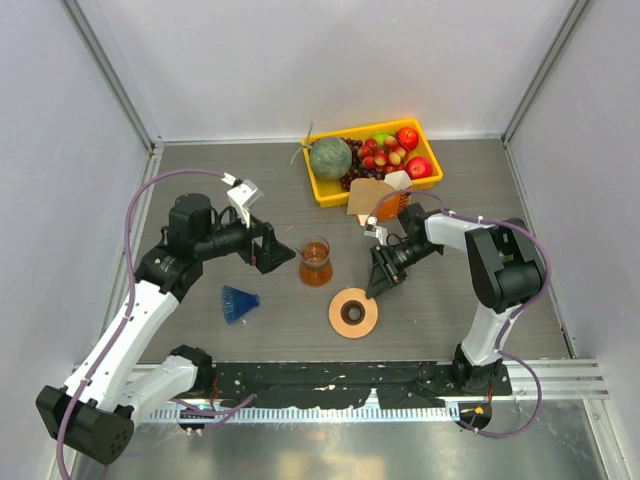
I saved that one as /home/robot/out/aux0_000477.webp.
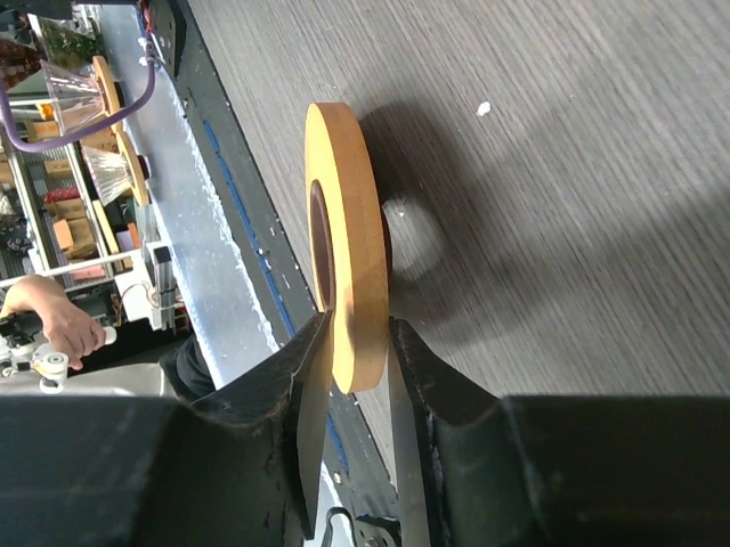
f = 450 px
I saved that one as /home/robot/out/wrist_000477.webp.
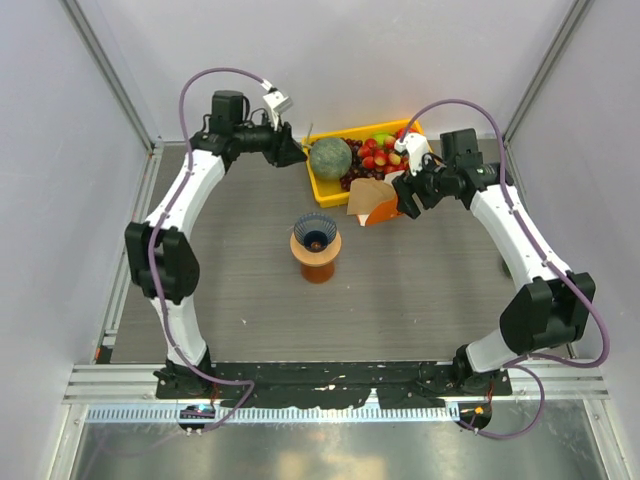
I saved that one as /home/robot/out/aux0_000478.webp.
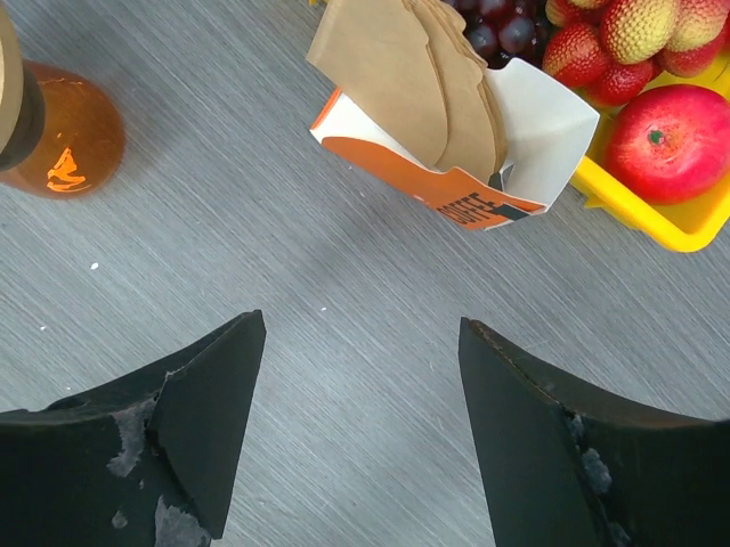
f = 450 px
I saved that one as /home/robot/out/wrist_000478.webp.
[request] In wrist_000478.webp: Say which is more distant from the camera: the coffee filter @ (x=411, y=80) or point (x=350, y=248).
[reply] point (x=350, y=248)
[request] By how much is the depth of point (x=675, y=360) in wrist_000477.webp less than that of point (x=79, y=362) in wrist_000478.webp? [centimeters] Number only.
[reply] 22.4
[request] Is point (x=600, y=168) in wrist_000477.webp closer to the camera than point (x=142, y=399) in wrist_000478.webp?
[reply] No.
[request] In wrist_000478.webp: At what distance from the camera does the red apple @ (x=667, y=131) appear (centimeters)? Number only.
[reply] 27.3
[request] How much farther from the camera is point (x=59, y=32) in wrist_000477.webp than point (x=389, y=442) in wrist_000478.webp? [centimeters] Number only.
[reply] 36.1
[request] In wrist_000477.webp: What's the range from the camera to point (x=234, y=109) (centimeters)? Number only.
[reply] 32.8
